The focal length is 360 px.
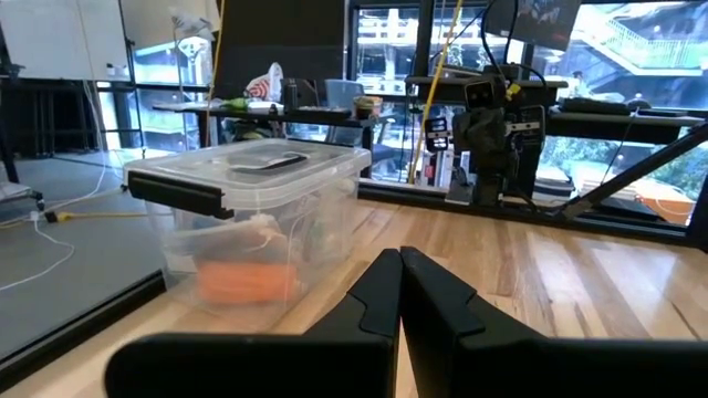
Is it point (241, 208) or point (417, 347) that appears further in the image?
point (241, 208)

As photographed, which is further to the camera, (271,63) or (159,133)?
(159,133)

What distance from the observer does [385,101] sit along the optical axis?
2535 mm

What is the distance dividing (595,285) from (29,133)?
523.2 centimetres

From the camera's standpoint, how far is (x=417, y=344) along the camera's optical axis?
8.2cm

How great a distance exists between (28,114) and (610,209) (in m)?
5.176

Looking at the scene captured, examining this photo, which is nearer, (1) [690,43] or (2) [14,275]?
(2) [14,275]

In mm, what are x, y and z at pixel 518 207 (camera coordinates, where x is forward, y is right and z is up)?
(748, 338, -10)

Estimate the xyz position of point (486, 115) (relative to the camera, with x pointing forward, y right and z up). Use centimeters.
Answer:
(59.3, 21.5, 14.5)

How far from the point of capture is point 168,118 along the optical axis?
4.105m

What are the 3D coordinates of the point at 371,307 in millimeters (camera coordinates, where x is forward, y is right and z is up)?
(68, 3, -20)

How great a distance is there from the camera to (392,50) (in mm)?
3232

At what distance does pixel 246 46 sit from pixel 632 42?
10.441 feet

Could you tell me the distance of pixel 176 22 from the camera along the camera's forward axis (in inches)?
137.77

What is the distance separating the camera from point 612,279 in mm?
489

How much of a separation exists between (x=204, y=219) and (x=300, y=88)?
2160mm

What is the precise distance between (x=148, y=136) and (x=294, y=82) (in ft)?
9.182

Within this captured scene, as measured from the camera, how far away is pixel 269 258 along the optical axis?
37.0 cm

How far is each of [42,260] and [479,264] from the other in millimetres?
2504

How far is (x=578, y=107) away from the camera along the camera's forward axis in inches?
43.71

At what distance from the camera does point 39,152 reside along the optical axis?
398.4 centimetres

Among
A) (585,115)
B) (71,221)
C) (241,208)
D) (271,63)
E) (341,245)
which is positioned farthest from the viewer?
(271,63)

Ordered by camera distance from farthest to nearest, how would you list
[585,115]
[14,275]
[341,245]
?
1. [14,275]
2. [585,115]
3. [341,245]
